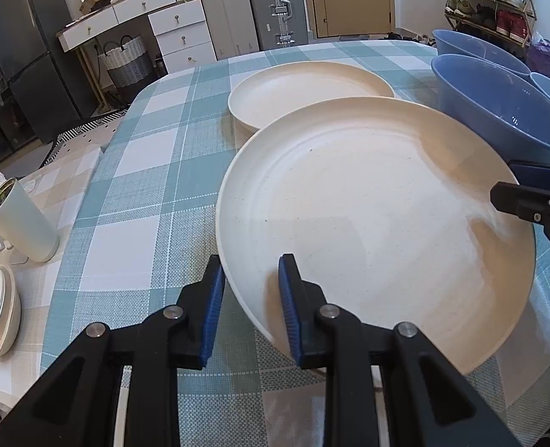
**Guess how far the spot at <468, 222> is from the lens.**
5.8 in

**Tell me how far into the scene the spot at <358, 136> sits, measured from the camera.**
7.4 in

**Distance of the spot at <121, 332> from camera < 1.3 in? (yes/no)**
no

**Of the spot at <227, 65> and the spot at <66, 310>, which is a longer way from the camera?**
the spot at <227, 65>

**Under 10 in from the camera, the spot at <341, 303>? (yes/no)**
yes

**What depth would a depth sensor at the camera report for the spot at <420, 181>?**
6.7 in

**I need the actual distance from the spot at <420, 181> to the spot at <121, 332>, not the on-screen one.**
7.8 in

